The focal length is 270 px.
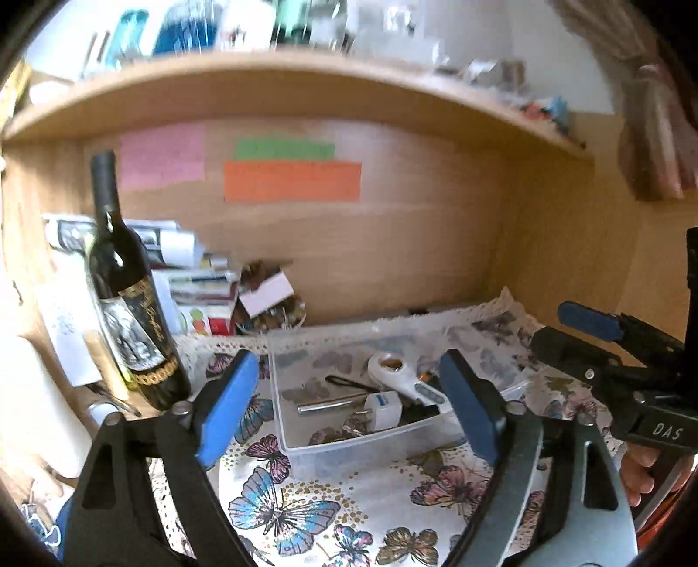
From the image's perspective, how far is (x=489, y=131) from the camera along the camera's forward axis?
26.8cm

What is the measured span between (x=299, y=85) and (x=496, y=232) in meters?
0.480

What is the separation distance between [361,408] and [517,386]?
0.176 metres

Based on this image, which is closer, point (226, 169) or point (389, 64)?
point (389, 64)

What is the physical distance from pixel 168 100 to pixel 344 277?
0.370 metres

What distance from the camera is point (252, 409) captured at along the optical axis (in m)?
0.261

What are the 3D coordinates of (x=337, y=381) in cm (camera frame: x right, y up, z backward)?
(-1.5, -12.4, -32.0)

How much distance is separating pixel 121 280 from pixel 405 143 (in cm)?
42.2

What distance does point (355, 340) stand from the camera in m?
0.397

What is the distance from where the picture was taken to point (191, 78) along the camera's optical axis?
0.417 feet

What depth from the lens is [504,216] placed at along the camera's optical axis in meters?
0.474

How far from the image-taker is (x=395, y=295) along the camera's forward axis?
50.1 centimetres

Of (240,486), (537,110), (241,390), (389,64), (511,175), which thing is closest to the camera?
(241,390)

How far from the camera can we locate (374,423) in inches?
9.74

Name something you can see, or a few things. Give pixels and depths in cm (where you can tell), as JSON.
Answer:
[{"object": "butterfly cloth", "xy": [332, 493], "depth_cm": 18.4}, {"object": "white plug adapter", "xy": [384, 408], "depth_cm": 24.4}, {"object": "wine bottle", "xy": [127, 297], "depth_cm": 18.1}, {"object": "clear plastic bin", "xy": [350, 444]}, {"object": "metal rod", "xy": [332, 404], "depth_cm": 28.3}]

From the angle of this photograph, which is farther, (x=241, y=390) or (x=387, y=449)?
(x=387, y=449)

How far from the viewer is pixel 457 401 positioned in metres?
0.090

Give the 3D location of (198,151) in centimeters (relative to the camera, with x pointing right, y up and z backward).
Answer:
(-21.2, 18.3, -30.0)
